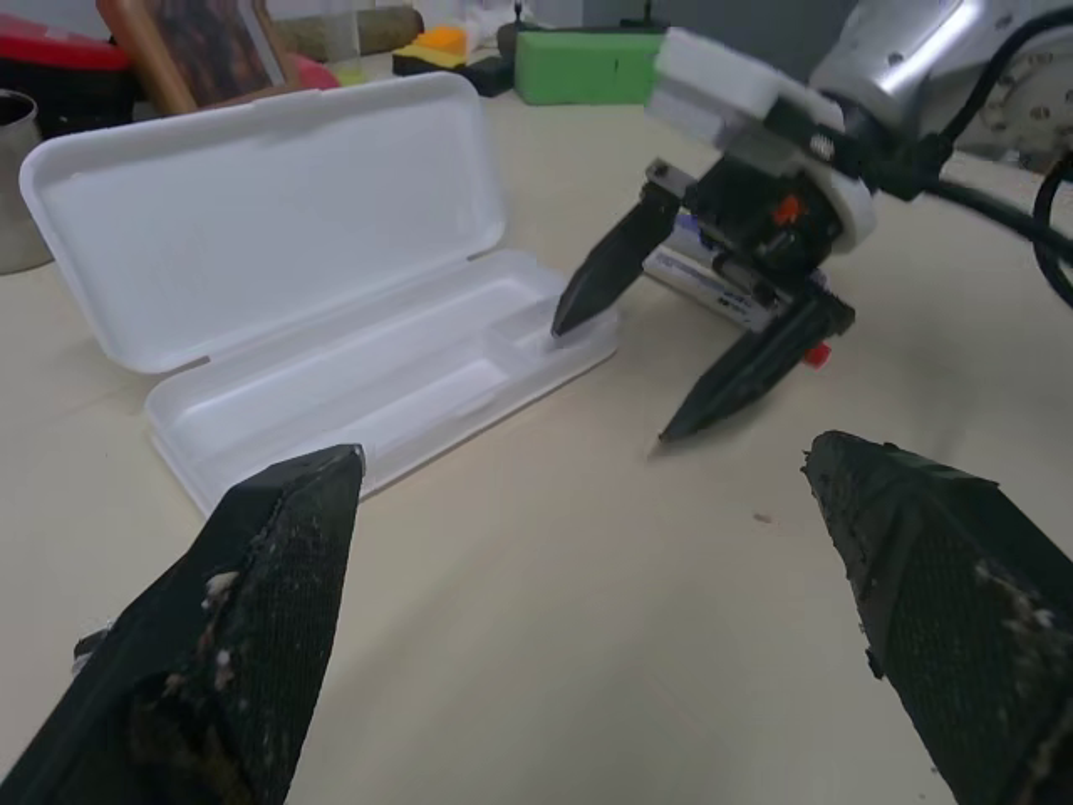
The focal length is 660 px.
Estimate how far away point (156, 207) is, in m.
0.272
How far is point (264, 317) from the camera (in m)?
0.316
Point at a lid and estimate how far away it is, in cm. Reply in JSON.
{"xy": [213, 193], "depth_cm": 28.5}
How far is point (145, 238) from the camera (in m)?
0.273
